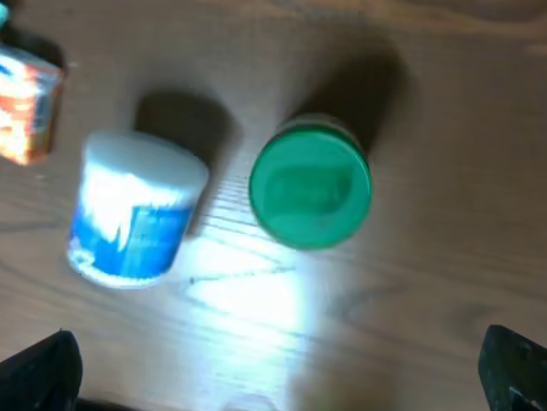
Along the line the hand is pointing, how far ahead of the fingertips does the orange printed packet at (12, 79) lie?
20.9 centimeters
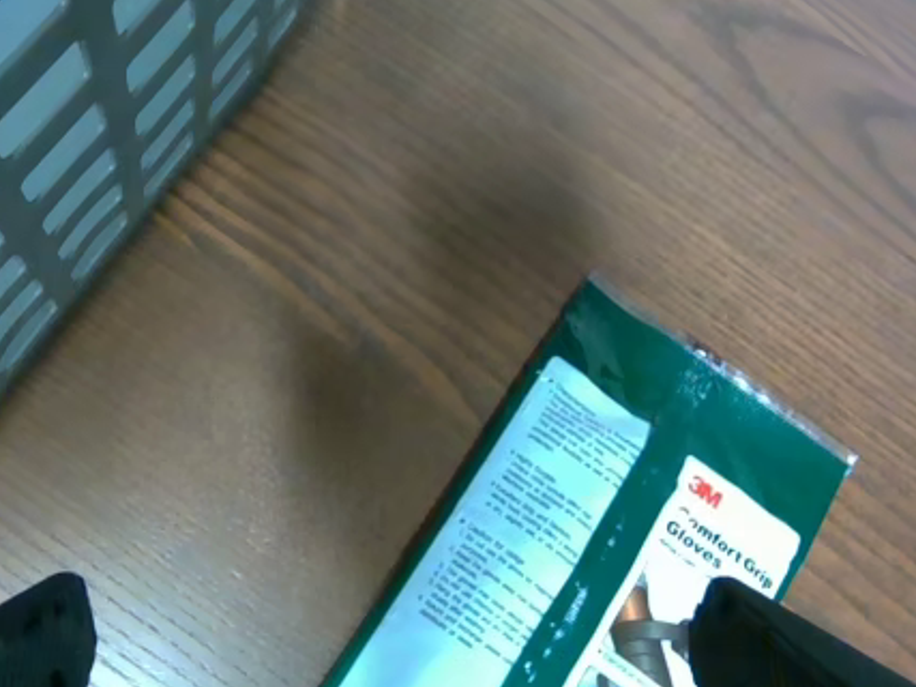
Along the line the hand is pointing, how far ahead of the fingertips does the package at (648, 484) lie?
16.0 centimeters
